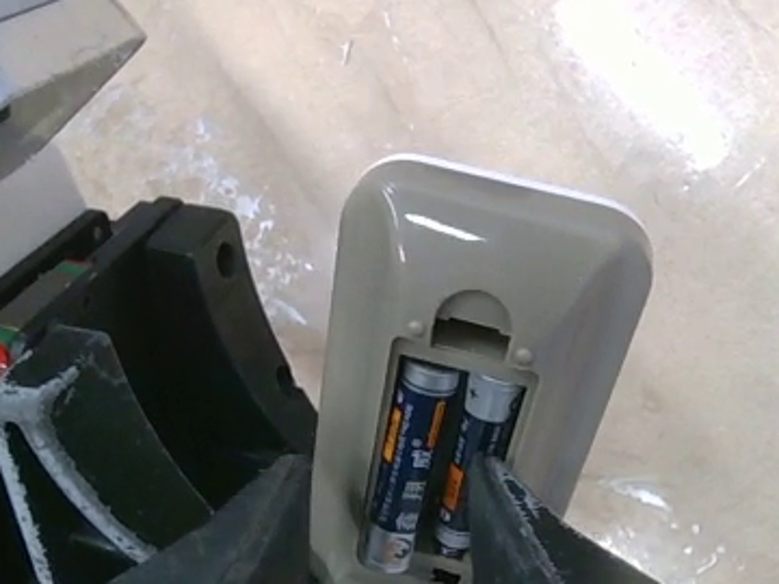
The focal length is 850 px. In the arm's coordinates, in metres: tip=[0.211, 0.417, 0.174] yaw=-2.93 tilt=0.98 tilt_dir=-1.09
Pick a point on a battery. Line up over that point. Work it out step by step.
Battery: pixel (425, 390)
Where the gripper would land: (557, 444)
Offset right in the picture ≈ 0.009 m (as if seen from straight overhead; perspective puts the point's pixel left of the landing spot)
Offset up in the picture ≈ 0.014 m
Picture right, in the arm's axes = (cos(yaw), sin(yaw)) = (cos(-2.93), sin(-2.93)) = (-0.978, -0.210)
Picture up, in the arm's axes = (-sin(yaw), cos(yaw)) = (0.210, -0.978)
Move = offset right × picture right + offset up × picture up = 0.009 × (-0.978, -0.210) + 0.014 × (0.210, -0.978) = (-0.006, -0.016) m
Target = tip + move = (0.211, 0.417) + (-0.006, -0.016) = (0.205, 0.401) m
Length of the move = √((-0.006)² + (-0.016)²) = 0.017 m
Lined up before the move (within 0.02 m)? 0.017 < 0.02, so yes
